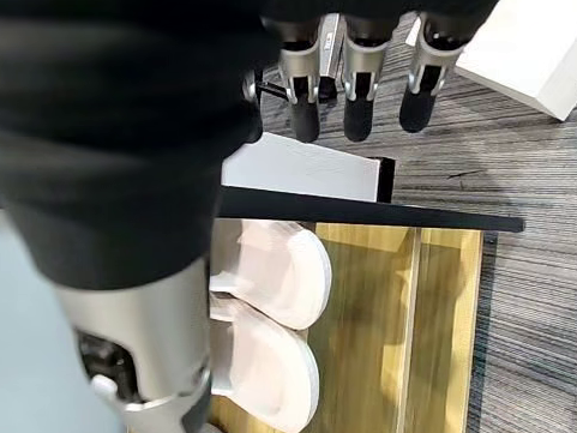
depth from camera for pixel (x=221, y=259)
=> About 0.428 m.
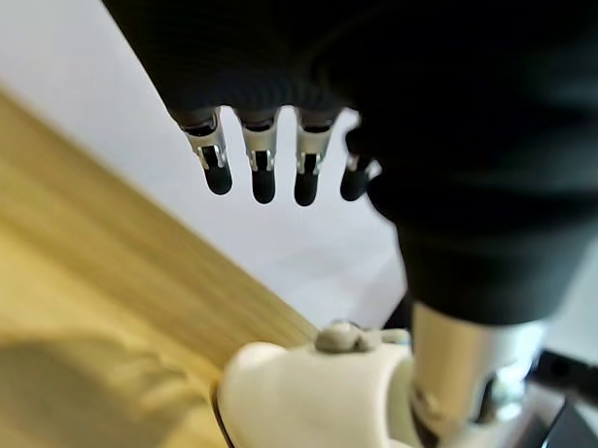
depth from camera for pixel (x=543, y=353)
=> About 0.214 m.
